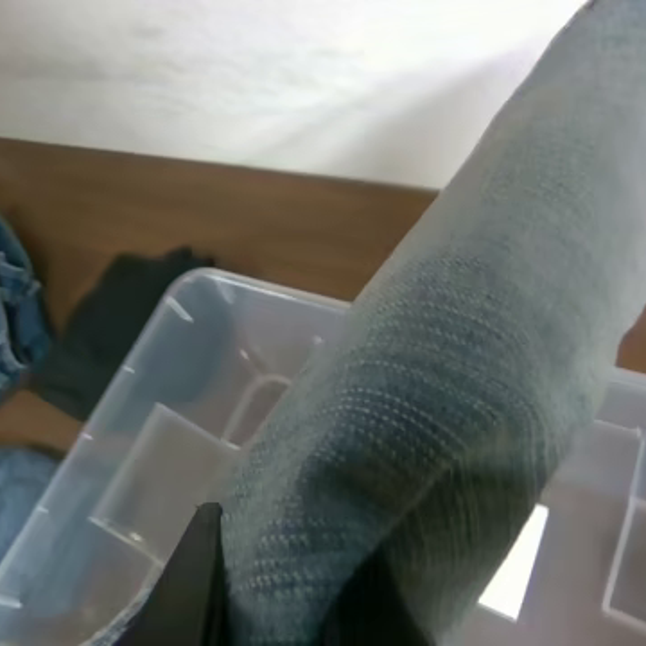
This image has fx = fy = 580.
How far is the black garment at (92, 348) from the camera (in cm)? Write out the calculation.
Actual size ≈ 19.5 cm
Endpoints: (49, 401), (172, 251)
Apparent size = √((172 - 49)² + (401 - 251)²) = 194 px
Depth = focal length × actual size / apparent size = 580 × 19.5 / 194 = 58.3 cm
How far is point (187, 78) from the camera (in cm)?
59.2
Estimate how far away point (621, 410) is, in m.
0.30
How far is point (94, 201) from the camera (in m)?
0.74
